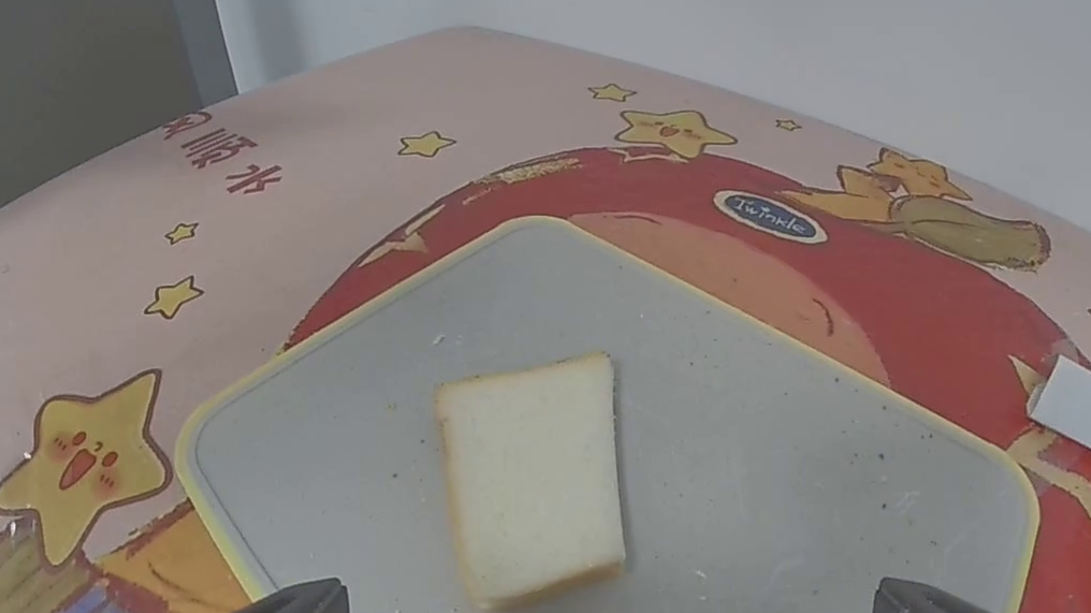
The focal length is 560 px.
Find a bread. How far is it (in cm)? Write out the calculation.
Pixel: (527, 440)
Edges: (448, 495), (616, 472)
Apparent size = sqrt((616 - 448)**2 + (495 - 472)**2) = 170 px
Physical size ~ 5.2 cm
Depth = focal length * physical size / apparent size = 560 * 5.2 / 170 = 17.1 cm
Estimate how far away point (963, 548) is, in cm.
15.7
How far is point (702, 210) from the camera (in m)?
0.298
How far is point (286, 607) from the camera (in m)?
0.079
